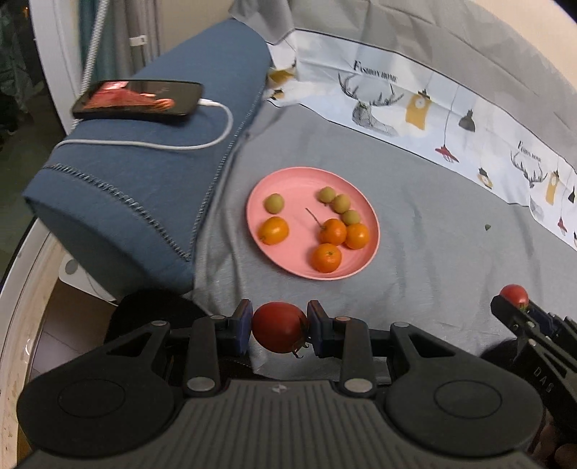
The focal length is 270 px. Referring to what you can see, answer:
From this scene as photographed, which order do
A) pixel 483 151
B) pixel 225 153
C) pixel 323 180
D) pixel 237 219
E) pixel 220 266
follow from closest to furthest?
pixel 220 266 < pixel 237 219 < pixel 225 153 < pixel 323 180 < pixel 483 151

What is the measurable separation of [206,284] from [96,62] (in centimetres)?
73.0

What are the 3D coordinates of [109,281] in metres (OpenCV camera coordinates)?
(-0.218, 0.051, 0.288)

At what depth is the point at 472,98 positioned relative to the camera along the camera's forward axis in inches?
21.44

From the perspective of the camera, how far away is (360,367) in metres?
0.068

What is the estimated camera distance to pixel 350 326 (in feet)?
0.314

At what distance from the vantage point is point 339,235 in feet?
1.189

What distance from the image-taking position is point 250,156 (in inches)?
16.79

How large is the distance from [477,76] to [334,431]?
0.870 m

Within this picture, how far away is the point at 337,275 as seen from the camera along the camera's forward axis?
1.145ft

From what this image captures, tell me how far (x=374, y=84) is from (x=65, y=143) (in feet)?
2.260

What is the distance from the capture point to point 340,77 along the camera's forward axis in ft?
2.013

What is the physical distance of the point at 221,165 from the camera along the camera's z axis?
1.265 feet

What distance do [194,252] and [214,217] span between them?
6.3cm

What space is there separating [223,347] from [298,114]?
54.9 centimetres

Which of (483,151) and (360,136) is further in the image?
(483,151)

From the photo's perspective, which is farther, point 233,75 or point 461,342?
point 233,75

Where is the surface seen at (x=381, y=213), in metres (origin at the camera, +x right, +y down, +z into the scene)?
(0.174, -0.050, 0.446)

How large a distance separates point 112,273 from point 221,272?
0.134 meters

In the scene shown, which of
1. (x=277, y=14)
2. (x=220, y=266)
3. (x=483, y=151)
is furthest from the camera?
(x=483, y=151)

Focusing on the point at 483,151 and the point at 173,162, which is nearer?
the point at 173,162

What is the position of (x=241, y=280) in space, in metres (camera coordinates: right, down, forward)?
(-0.049, 0.047, 0.320)

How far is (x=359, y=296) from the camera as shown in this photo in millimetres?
355
